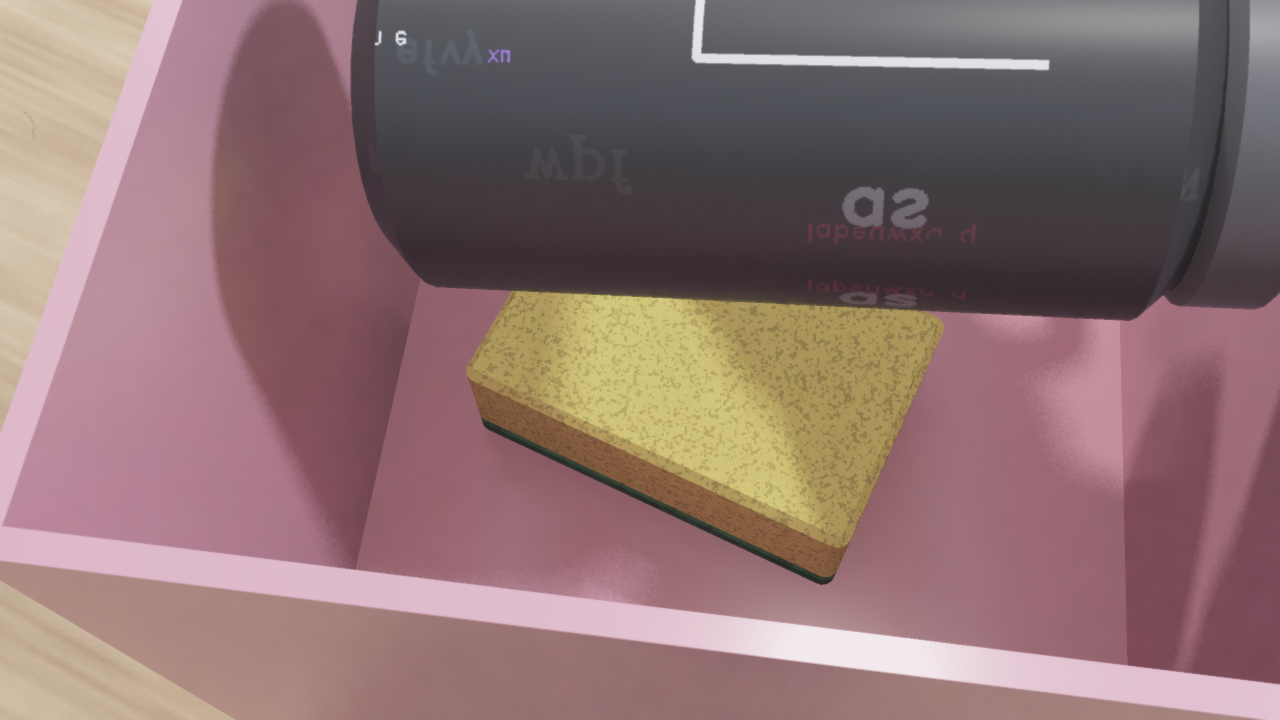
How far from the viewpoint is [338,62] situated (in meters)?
0.28

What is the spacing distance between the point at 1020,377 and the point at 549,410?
13.0 cm

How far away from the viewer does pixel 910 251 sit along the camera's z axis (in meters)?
0.19

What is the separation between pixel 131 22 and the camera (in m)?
0.41

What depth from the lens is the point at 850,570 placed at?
33.3 centimetres

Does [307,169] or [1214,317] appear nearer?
[307,169]

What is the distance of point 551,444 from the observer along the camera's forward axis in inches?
13.01

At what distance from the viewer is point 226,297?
0.23 m

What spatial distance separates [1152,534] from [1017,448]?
4.3 cm

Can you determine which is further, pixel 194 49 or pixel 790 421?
pixel 790 421

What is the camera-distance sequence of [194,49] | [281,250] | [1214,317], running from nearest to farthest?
[194,49] → [281,250] → [1214,317]

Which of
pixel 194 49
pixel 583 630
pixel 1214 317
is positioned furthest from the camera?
pixel 1214 317

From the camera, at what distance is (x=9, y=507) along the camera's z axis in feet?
0.55

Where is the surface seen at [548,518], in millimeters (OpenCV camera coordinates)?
(-23, 41, 340)

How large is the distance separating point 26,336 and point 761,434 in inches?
8.19

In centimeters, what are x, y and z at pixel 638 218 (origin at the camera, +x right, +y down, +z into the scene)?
(0.0, -2.1, 19.3)

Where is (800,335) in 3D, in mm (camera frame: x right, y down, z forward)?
(38, -6, 318)

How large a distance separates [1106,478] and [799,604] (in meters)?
0.09

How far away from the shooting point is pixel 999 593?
0.33 metres

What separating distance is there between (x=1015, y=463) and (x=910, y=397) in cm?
5.0

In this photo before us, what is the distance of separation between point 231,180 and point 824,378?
0.480ft

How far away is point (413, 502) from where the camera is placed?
0.34m

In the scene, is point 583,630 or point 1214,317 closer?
point 583,630
